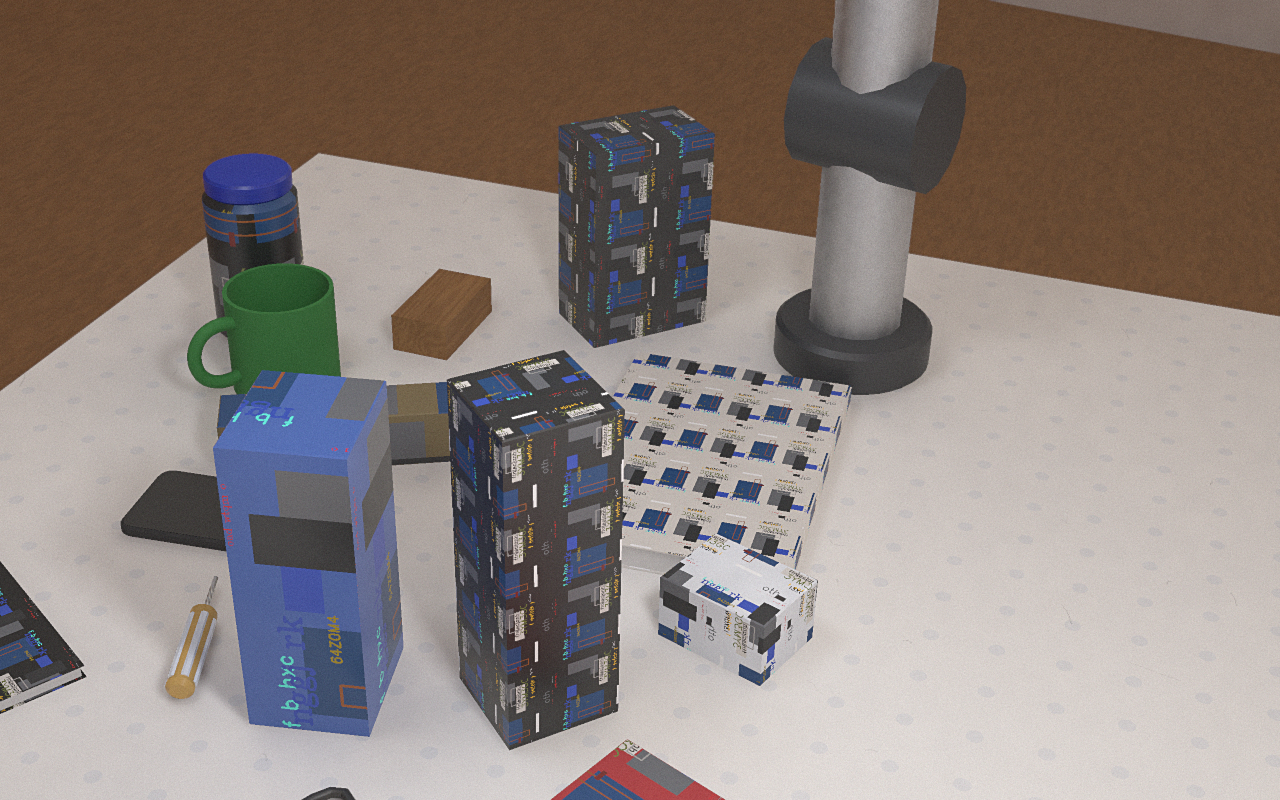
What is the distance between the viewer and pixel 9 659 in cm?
94.3

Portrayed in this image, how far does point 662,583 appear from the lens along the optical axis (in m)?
0.967

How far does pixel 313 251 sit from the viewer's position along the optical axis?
141.3 cm

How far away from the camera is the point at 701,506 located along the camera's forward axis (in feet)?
3.521

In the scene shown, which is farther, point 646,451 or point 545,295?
point 545,295

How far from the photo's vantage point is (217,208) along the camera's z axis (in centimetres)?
121.2

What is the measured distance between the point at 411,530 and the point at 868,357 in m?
0.364

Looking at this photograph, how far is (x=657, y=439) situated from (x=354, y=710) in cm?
32.6

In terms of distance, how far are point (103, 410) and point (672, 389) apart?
40.9 centimetres

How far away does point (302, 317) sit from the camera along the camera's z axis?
116.6 cm

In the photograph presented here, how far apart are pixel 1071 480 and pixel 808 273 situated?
0.343 m

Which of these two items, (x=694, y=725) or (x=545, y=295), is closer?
(x=694, y=725)

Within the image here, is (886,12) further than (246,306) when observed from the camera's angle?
No

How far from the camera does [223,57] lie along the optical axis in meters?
3.656

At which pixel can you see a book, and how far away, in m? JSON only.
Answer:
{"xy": [722, 458], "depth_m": 1.122}

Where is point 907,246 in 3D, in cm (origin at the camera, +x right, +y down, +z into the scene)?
(19.6, -11.3, 121.3)

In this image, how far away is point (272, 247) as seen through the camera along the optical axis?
48.36 inches

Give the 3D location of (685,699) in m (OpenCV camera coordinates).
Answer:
(0.026, 0.170, 0.941)

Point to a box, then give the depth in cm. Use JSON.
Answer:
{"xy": [312, 549], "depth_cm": 84.5}
